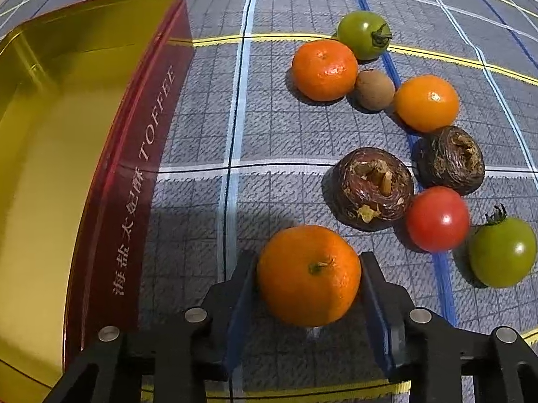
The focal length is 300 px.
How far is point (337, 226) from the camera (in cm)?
13.9
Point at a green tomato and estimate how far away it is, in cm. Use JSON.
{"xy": [502, 250], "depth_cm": 11.0}
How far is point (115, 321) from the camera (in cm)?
8.8
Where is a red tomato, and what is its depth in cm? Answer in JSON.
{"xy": [437, 219], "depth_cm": 11.9}
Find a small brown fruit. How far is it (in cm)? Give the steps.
Location: (374, 90)
Edge pixels: (355, 84), (393, 99)
Size in pixels = sqrt((393 - 355)^2 + (99 - 84)^2) = 41 px
Physical size ≈ 2.3 cm
Depth = focal length * physical size / size in pixels = 300 * 2.3 / 41 = 16.8 cm
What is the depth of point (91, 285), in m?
0.07
